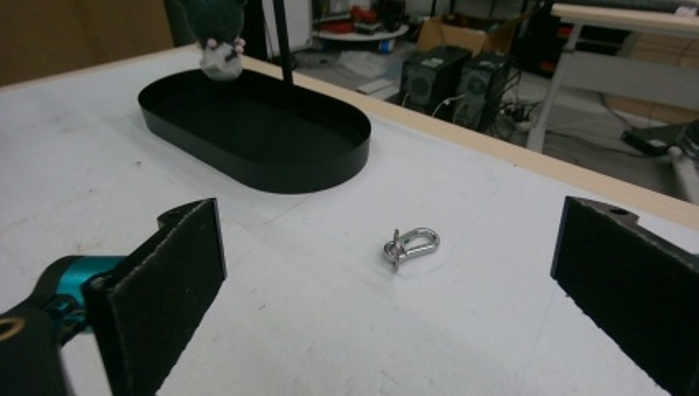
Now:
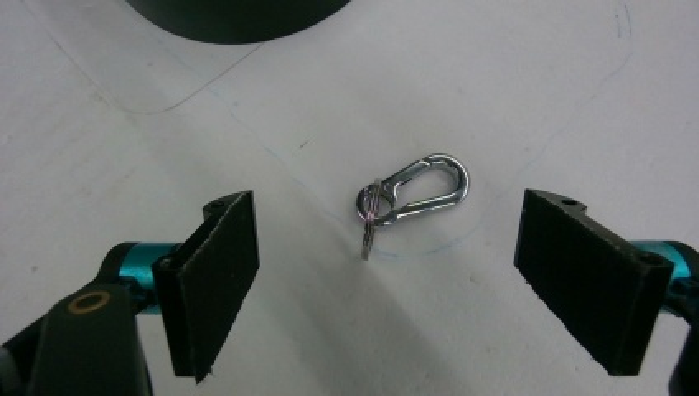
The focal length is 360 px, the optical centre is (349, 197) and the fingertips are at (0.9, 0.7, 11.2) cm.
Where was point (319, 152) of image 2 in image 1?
[356, 234]
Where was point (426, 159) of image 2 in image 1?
[414, 230]
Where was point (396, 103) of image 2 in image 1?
[392, 210]
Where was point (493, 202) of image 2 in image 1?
[454, 248]
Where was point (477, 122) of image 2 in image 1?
[435, 216]
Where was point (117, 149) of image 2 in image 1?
[239, 242]
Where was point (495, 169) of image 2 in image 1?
[450, 234]
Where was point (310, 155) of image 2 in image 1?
[352, 237]
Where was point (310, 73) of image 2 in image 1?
[343, 203]
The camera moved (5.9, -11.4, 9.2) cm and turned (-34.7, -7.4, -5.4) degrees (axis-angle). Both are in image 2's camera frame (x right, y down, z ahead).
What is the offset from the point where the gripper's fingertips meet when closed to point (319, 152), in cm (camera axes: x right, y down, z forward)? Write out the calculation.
Match in image 1: (356, 234)
Lens distortion: small
With the camera's turn undone = (356, 234) rotated by (34.7, 7.4, 5.4) degrees = (416, 1)
Shift in y = 1 - 152 = -151 px
Pixels from centre = 1 - 197 = -196 px
Depth = (focal length × move down - pixels from centre × move ahead) / shift = (360 × (-11.4) - (-196) × 9.2) / (-151) = (-4104 - (-1803.2)) / (-151) = -2300.8 / (-151) = 15.2 cm
Right of the camera = (x - centre x) × depth / focal length = (319 - 349) × 15.2 / 360 = -1.3 cm
Down from the camera = (y - centre y) × depth / focal length = (152 - 197) × 15.2 / 360 = -1.9 cm
Offset = (right, down, depth) - fingertips = (-1.3, -1.9, 15.2) - (0.9, 0.7, 11.2) = (-2.2, -2.6, 4.0) cm
Would closing now pinch that exact spot? no
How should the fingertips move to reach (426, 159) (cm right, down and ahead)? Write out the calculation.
Match in image 1: (414, 230)
Lens distortion: small
With the camera's turn undone = (414, 230) rotated by (34.7, 7.4, 5.4) degrees = (485, 1)
Shift in y = 1 - 159 = -158 px
Pixels from centre = 1 - 197 = -196 px
Depth = (focal length × move down - pixels from centre × move ahead) / shift = (360 × (-11.4) - (-196) × 9.2) / (-158) = (-4104 - (-1803.2)) / (-158) = -2300.8 / (-158) = 14.6 cm
Right of the camera = (x - centre x) × depth / focal length = (426 - 349) × 14.6 / 360 = 3.1 cm
Down from the camera = (y - centre y) × depth / focal length = (159 - 197) × 14.6 / 360 = -1.5 cm
Offset = (right, down, depth) - fingertips = (3.1, -1.5, 14.6) - (0.9, 0.7, 11.2) = (2.2, -2.2, 3.4) cm
Would closing now pinch that exact spot? no
